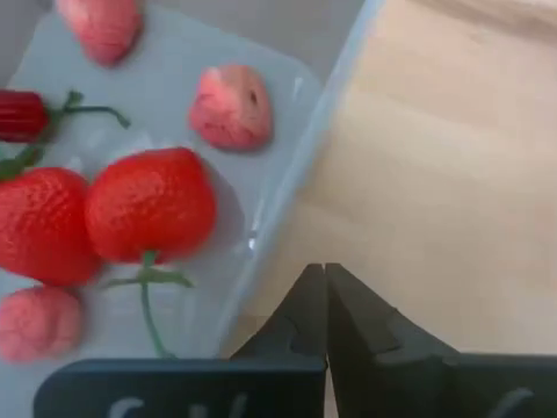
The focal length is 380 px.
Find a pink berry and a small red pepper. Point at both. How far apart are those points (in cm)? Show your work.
Pink berry: at (230, 116), depth ≈ 13.5 cm
Small red pepper: at (11, 110), depth ≈ 14.5 cm
Gap in the image plane ≈ 8.7 cm
Depth gap = 14.5 - 13.5 = 1.0 cm
Total distance = √(gap in the image plane² + depth gap²) = √(8.7² + 1.0²) = 8.8 cm
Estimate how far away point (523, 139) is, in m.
0.140
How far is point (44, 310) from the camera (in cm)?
13.6
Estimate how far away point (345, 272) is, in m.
0.100
